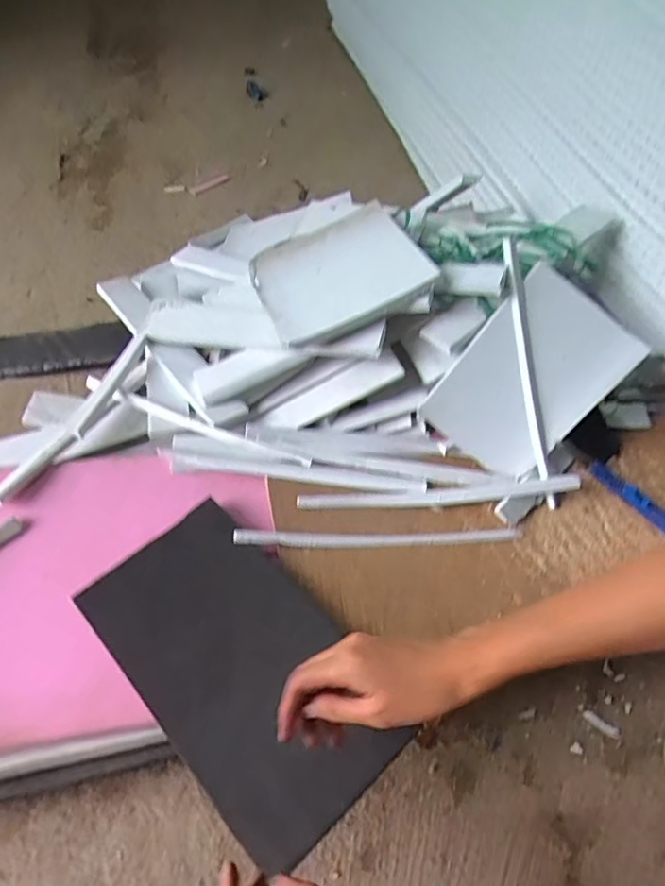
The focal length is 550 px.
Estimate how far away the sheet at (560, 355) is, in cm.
60.1
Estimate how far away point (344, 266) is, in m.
0.645
